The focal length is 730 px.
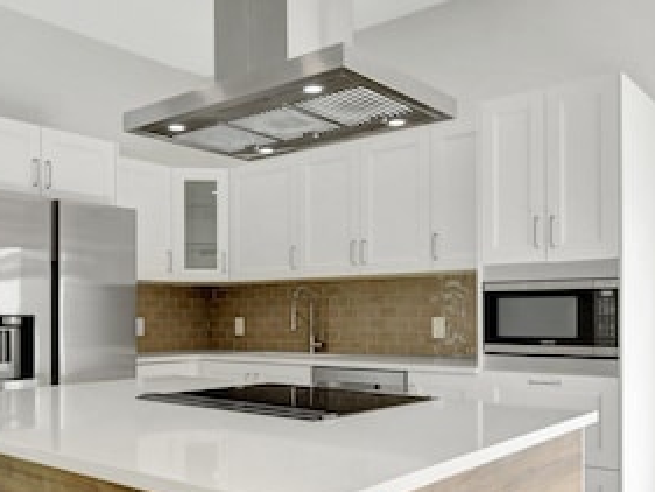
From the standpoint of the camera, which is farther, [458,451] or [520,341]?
[520,341]

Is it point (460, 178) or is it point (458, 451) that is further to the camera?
point (460, 178)

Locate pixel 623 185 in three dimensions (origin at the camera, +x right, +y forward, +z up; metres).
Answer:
(1.27, 3.21, 0.25)

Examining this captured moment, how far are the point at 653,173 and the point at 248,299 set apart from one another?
2.94 metres

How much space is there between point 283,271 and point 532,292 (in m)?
1.78

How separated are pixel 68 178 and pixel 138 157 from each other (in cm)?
133

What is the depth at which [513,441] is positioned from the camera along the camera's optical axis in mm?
1574

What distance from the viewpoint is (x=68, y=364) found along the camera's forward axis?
12.4 ft

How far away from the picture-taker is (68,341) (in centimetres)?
380

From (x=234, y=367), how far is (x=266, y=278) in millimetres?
624

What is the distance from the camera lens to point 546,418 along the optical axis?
1.95 m

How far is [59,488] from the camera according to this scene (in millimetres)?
1919

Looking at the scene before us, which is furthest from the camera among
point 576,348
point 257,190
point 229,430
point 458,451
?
point 257,190

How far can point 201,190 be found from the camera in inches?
199

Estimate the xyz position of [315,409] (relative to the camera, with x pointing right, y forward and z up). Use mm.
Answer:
(-36, 2077, -480)

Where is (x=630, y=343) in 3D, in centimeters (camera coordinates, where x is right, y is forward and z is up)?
(132, 320, -44)

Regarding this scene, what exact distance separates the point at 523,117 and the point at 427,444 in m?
2.32

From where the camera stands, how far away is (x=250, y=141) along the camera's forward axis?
2567 millimetres

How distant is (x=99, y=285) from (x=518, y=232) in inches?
88.4

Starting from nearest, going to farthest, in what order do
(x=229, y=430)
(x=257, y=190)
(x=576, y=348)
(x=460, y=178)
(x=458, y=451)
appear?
1. (x=458, y=451)
2. (x=229, y=430)
3. (x=576, y=348)
4. (x=460, y=178)
5. (x=257, y=190)

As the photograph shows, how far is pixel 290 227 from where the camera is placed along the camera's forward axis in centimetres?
468

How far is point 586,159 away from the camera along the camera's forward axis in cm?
331

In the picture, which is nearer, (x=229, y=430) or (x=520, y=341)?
(x=229, y=430)
